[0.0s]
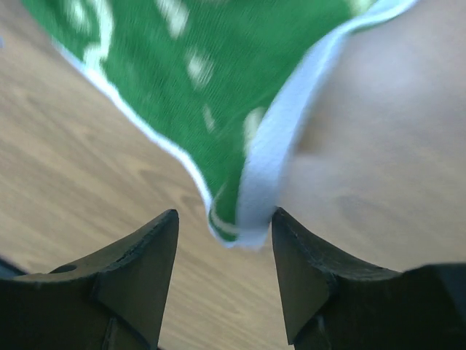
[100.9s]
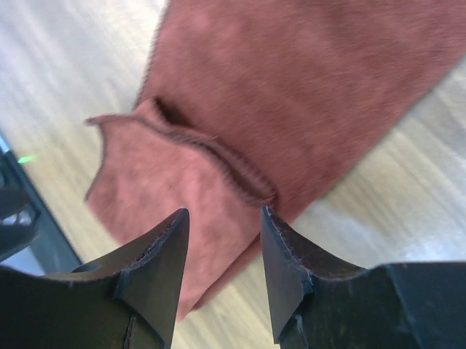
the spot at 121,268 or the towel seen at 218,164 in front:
the spot at 121,268
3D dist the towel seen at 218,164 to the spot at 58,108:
0.224 metres
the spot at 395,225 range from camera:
0.144 metres
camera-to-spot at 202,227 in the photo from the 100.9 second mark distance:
0.204 metres
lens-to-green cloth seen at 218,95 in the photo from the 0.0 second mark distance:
0.168 metres
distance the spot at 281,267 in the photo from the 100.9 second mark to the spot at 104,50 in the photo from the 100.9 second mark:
0.233 metres
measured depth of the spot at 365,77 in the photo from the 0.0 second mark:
0.152 metres
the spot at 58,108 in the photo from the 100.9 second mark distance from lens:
0.300 metres
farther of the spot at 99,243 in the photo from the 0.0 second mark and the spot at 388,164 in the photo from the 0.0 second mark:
the spot at 99,243 in the photo from the 0.0 second mark
